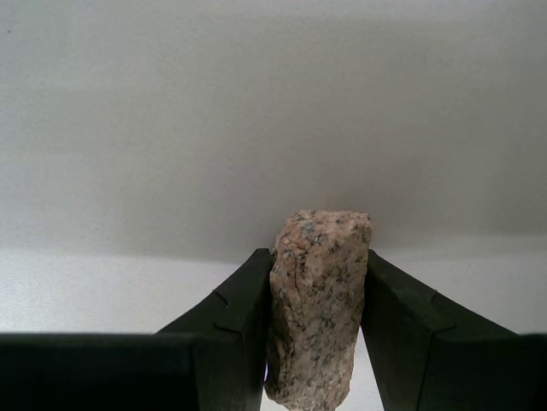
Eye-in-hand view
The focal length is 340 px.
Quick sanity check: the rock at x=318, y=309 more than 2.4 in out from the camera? Yes
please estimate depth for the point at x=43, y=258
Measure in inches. 4.1 in
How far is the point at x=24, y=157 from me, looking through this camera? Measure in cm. 9.6 cm
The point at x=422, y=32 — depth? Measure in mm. 97 mm
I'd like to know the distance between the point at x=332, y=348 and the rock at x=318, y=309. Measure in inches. 0.6 in
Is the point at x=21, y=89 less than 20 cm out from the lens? Yes
